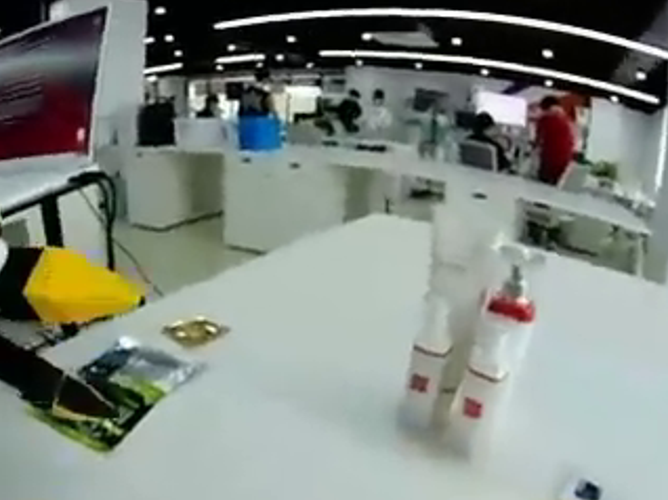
Input: Estimate the true distance between the spot at x=45, y=82 and the spot at x=347, y=320. (in cm)
Output: 55.6 cm
Input: Check whether the bottles at x=465, y=360 lies at a greater depth than the spot at x=299, y=253.
Output: no
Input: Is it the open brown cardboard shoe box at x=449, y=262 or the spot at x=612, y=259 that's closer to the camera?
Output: I'd need a view that shows the open brown cardboard shoe box, and this one doesn't.
Input: depth from camera for the spot at x=379, y=40
(in cm)
Output: 536.7 cm
